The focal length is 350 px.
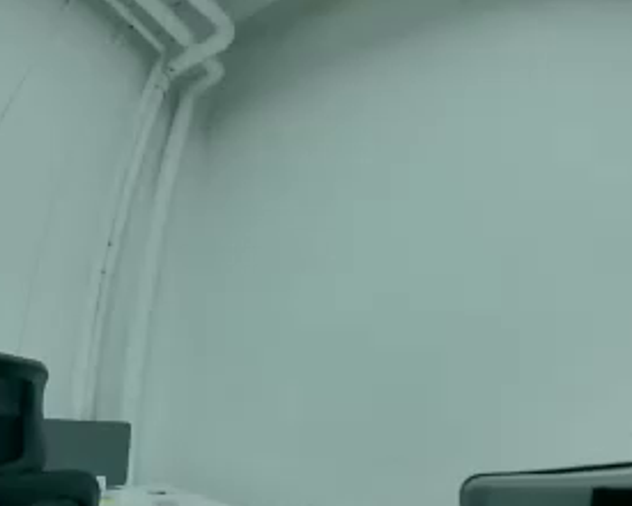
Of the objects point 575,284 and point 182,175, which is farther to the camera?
point 182,175

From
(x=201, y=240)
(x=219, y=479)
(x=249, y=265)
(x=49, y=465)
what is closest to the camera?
(x=49, y=465)

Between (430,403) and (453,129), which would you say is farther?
(453,129)

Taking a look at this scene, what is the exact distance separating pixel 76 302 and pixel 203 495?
87.6 centimetres

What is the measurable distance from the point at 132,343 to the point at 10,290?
0.488 meters

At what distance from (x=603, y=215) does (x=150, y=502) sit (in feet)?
5.552

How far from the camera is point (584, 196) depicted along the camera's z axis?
37.82 inches

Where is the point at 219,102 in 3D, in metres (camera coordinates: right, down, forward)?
(-0.578, -0.949, 2.135)

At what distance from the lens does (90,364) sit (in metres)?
1.050

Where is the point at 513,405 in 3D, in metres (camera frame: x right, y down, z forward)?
(0.544, 0.386, 0.811)

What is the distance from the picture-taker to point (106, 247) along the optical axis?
1238 millimetres

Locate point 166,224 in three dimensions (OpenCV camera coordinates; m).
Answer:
(-0.692, -0.154, 1.584)

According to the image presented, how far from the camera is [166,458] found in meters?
1.247

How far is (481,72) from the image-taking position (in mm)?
1332

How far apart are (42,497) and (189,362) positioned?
114.0 cm

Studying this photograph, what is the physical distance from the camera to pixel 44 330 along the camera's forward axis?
3.277 feet

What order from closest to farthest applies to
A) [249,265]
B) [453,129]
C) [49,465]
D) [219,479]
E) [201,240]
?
[49,465] → [219,479] → [453,129] → [249,265] → [201,240]

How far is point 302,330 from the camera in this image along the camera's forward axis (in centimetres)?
120.8

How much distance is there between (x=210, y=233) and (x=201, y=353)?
0.584 m

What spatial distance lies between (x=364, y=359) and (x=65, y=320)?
3.502 feet

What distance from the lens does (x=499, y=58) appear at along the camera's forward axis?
1323mm

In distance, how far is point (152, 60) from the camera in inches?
67.04

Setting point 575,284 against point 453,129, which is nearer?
point 575,284
